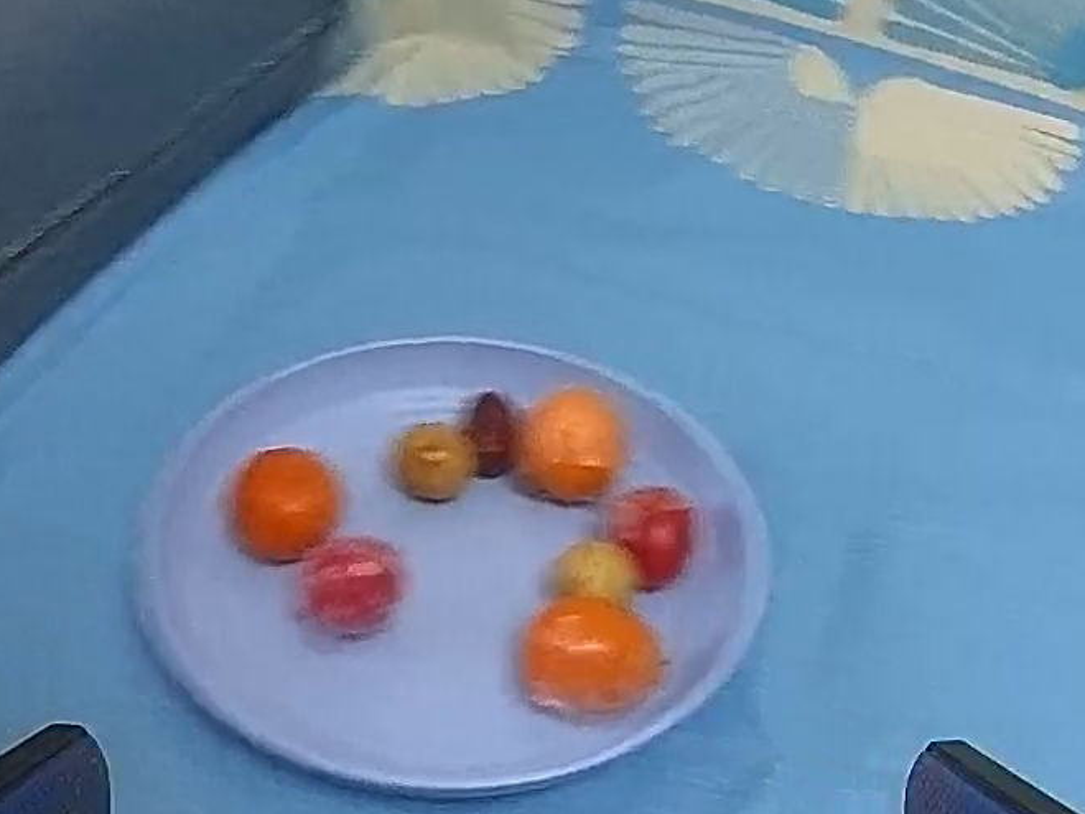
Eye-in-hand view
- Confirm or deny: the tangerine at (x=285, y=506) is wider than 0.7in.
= yep
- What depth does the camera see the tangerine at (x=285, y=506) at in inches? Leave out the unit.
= 15.7
